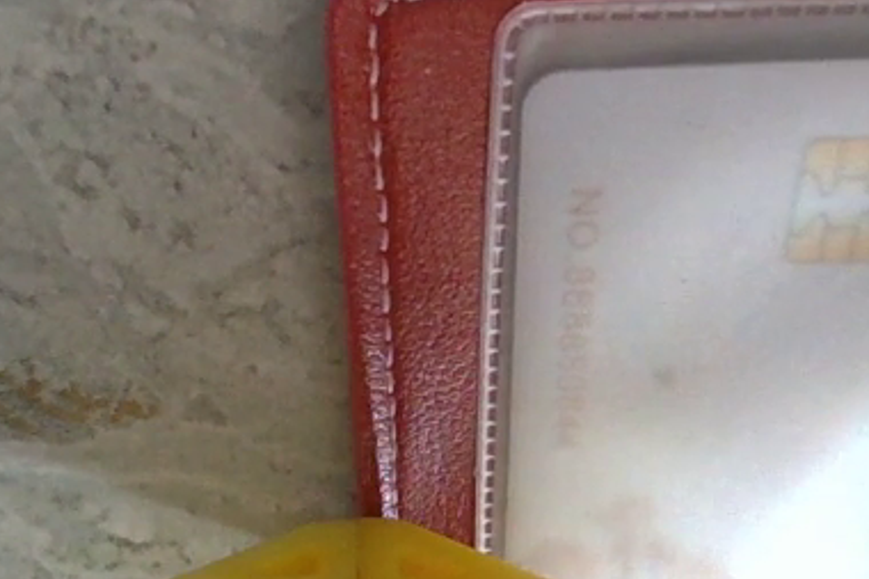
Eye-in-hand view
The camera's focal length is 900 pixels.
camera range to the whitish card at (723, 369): 86 mm
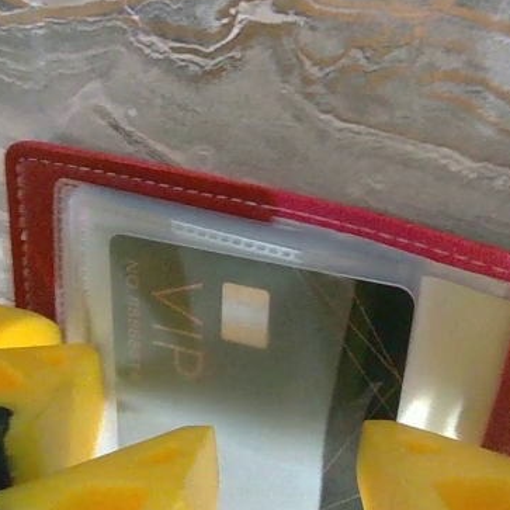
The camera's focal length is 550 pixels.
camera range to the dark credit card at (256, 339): 99 mm
